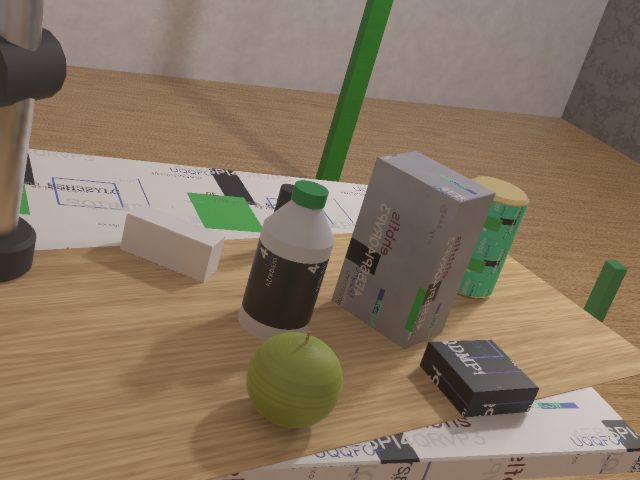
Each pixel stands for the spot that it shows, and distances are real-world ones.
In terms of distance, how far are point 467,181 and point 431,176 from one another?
0.039 m

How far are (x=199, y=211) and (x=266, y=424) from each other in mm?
365

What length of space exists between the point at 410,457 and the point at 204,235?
0.961 ft

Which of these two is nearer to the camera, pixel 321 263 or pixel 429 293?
pixel 321 263

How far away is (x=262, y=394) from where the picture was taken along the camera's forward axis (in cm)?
65.0

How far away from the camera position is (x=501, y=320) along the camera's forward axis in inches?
37.06

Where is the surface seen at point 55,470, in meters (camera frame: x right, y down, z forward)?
(-0.172, 0.150, 0.574)

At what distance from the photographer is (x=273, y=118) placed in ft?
10.990

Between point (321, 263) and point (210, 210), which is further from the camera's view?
point (210, 210)

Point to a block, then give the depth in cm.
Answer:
(172, 242), 83.5 cm

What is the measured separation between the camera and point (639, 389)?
2214 millimetres

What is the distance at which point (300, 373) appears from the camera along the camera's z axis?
2.109ft

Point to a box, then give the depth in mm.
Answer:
(411, 246), 807 mm

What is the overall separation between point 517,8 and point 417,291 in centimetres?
361.8

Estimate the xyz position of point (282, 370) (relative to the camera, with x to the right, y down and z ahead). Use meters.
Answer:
(-0.027, 0.095, 0.644)

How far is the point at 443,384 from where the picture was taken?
0.781m

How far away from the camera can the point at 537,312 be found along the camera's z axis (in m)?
0.983

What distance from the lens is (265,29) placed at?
3.567 metres
